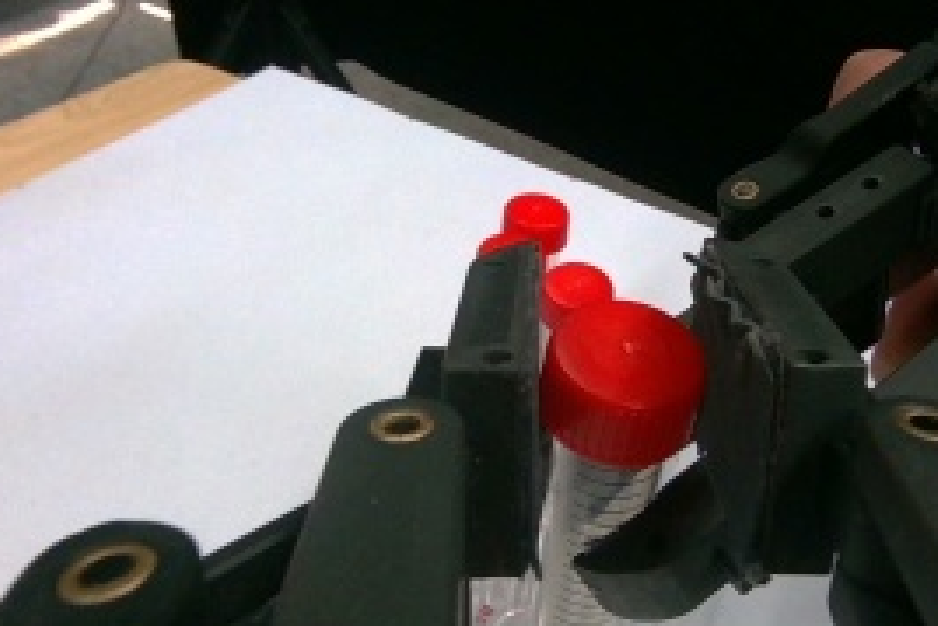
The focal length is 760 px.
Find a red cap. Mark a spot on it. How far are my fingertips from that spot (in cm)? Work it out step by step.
Where the fingertips would meet: at (614, 332), depth: about 11.4 cm
Red cap: at (624, 358), depth: about 9.4 cm
Forward = object depth - fingertip depth = 9.4 - 11.4 = -2.0 cm
Right of the fingertips: about 0.0 cm
Down from the fingertips: about 0.2 cm
Distance = sqrt(forward^2 + right^2 + down^2) = sqrt((-2.0)^2 + 0.0^2 + 0.2^2) = 2.0 cm
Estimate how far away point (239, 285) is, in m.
0.382
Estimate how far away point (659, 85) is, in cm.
98.4
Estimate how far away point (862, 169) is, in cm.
14.9
